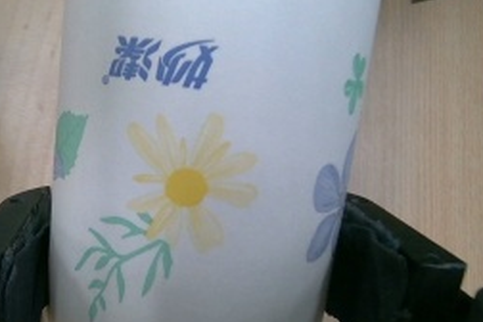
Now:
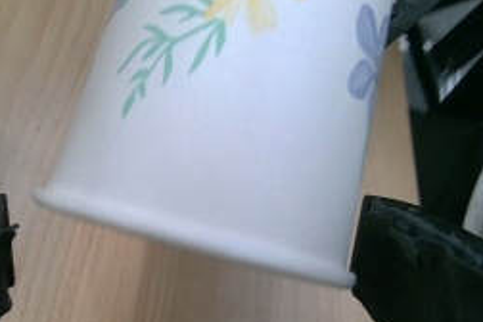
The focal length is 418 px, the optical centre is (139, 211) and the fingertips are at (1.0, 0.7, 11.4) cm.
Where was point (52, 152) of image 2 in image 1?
[44, 56]
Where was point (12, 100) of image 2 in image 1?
out of view
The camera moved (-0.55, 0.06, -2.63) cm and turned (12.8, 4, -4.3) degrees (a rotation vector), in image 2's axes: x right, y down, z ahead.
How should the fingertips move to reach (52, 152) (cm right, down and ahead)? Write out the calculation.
Same point in image 1: (44, 56)
Lens distortion: small
Corrected for the turn = (44, 56) rotated by (-12.8, -4, 4.3) degrees = (27, 147)
Parallax in x = 27 - 52 = -25 px
Pixels from centre = 27 - 139 = -112 px
Depth = (focal length · move right - pixels from centre · move ahead) / parallax = (418 · (-0.55) - (-112) · (-2.63)) / (-25) = (-229.9 - 294.56) / (-25) = -524.46 / (-25) = 21.0 cm
Right of the camera = (x - centre x) · depth / focal length = (52 - 139) · 21.0 / 418 = -4.4 cm
Down from the camera = (y - centre y) · depth / focal length = (152 - 211) · 21.0 / 418 = -3.0 cm
Offset = (right, down, depth) - fingertips = (-4.4, -3.0, 21.0) - (1.0, 0.7, 11.4) = (-5.4, -3.7, 9.6) cm
Between the fingers? no
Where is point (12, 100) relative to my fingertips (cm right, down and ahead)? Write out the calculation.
Same point in image 1: out of view, so can't triangulate
Depth ≈ 22.4 cm
Right of the camera = (x - centre x) · depth / focal length = (12 - 139) · 22.4 / 418 = -6.8 cm
Down from the camera = (y - centre y) · depth / focal length = (100 - 211) · 22.4 / 418 = -5.9 cm
Offset = (right, down, depth) - fingertips = (-6.8, -5.9, 22.4) - (1.0, 0.7, 11.4) = (-7.8, -6.6, 11.0) cm
Between the fingers? no
